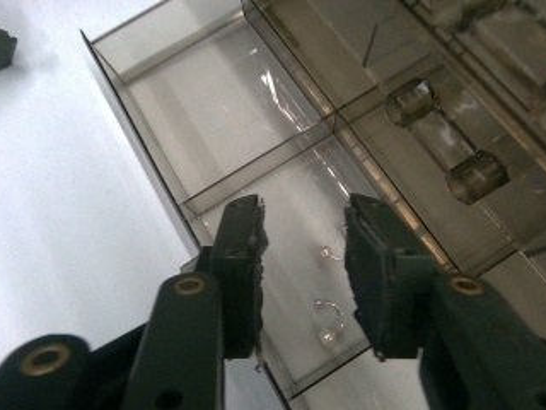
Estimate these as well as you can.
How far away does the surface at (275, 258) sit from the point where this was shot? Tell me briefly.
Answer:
About 14.0 cm from the camera.
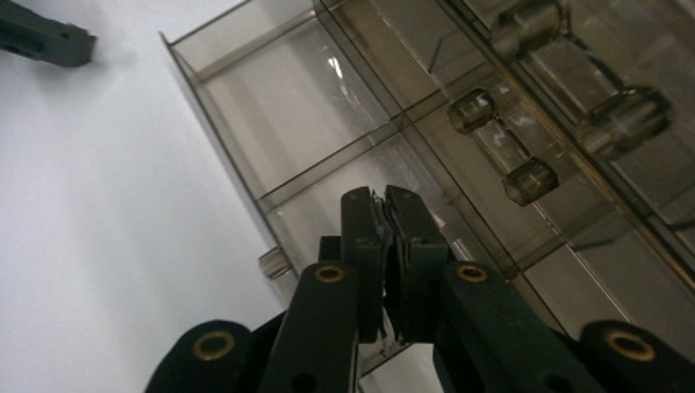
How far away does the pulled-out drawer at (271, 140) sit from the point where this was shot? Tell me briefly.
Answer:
About 15.9 cm from the camera.
